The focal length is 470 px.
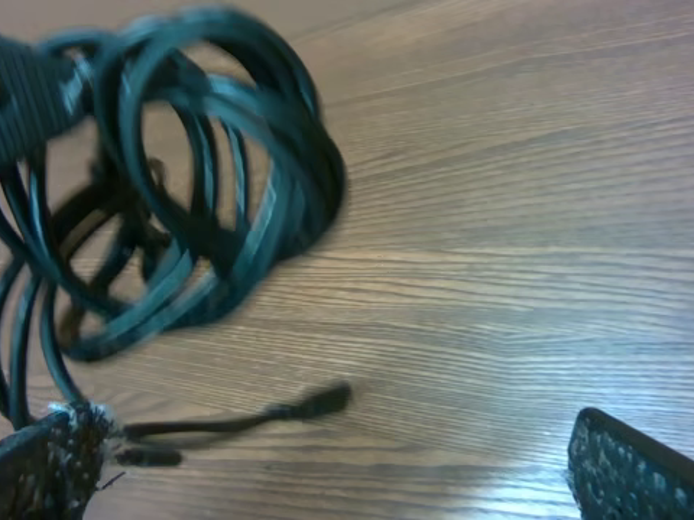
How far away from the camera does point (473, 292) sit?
0.379 metres

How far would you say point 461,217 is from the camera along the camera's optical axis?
0.417m

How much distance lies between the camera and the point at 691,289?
31.3cm

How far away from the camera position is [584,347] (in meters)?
0.325

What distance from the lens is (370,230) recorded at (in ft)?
1.492

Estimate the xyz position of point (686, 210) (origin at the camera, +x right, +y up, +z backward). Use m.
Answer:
(0.247, 0.036, -0.339)

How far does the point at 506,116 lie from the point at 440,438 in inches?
11.92

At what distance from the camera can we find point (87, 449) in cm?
8.4

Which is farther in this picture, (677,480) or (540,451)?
(540,451)

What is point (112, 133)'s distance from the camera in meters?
0.114

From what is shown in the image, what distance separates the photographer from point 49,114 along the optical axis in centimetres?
11.0

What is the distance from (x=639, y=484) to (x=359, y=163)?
45.3 cm

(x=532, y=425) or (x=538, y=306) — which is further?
(x=538, y=306)

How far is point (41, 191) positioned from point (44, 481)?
0.084 m

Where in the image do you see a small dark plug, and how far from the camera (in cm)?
(317, 399), 39.3 cm

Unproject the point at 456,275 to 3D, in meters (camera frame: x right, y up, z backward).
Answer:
(0.091, -0.013, -0.393)

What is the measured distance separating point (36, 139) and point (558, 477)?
324 mm

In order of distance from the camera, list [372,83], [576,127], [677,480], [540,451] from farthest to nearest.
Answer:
[372,83], [576,127], [540,451], [677,480]
